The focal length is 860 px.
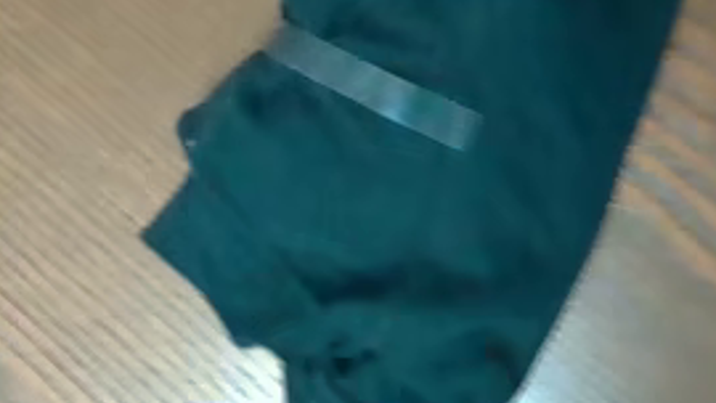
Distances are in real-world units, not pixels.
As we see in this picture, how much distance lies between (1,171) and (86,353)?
0.264ft

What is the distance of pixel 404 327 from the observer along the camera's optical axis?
26.9 cm

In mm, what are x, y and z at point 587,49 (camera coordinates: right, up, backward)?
(68, 46, -253)

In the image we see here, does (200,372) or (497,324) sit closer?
(497,324)

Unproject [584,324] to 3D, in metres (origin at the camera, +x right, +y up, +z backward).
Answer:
(0.074, -0.040, -0.287)

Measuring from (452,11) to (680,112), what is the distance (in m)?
0.08

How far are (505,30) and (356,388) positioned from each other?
0.400ft

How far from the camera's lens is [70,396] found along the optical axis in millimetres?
340

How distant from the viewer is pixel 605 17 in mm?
252

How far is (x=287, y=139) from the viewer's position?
0.28 m

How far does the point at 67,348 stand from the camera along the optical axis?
1.113 feet

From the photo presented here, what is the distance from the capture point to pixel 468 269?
0.27 meters

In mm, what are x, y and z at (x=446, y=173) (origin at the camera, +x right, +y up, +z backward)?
(27, 9, -263)

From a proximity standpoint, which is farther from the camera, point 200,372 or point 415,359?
point 200,372

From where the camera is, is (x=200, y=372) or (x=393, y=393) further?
(x=200, y=372)

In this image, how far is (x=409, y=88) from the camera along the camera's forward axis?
0.26 meters

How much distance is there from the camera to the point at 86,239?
0.34 meters

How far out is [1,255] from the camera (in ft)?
1.14

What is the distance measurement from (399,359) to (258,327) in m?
0.05
